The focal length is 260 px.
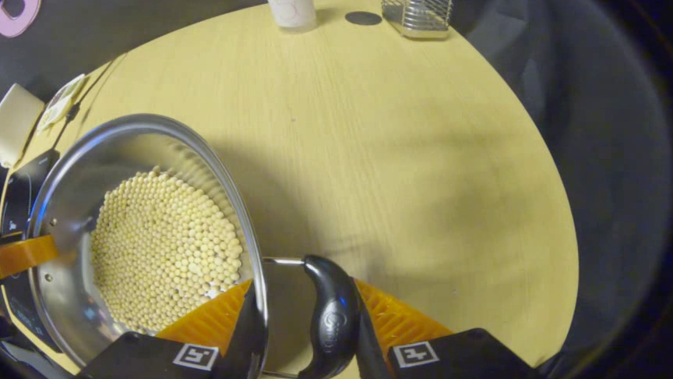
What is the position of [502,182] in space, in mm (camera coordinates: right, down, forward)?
(157, -7, 198)

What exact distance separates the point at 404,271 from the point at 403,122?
147mm

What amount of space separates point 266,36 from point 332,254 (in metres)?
0.34

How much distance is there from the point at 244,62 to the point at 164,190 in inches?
8.08

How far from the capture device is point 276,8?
24.3 centimetres

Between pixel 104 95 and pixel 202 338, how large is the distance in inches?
19.11

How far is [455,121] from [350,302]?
21.2 centimetres

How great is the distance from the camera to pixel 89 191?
6.44 inches

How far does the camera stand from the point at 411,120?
22.3cm

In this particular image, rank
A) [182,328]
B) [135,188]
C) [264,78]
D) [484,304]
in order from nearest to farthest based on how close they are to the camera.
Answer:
1. [182,328]
2. [484,304]
3. [135,188]
4. [264,78]

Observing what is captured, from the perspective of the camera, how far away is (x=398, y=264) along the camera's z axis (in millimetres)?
174

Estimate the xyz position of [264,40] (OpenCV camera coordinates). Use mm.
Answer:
(-94, -241, 285)

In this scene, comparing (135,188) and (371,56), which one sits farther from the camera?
(371,56)

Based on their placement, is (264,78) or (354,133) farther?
(264,78)

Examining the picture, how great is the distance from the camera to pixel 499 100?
23.5cm

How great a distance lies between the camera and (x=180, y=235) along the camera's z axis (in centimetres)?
18.4

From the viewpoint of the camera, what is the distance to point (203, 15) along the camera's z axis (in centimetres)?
32.8

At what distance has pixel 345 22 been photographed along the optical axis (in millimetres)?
298

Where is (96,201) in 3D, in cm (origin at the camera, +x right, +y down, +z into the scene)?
(-25.4, 1.7, 17.4)

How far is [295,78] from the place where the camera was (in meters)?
0.25

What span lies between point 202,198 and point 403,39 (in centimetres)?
33.3

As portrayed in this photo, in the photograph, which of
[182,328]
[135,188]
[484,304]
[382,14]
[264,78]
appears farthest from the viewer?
[382,14]
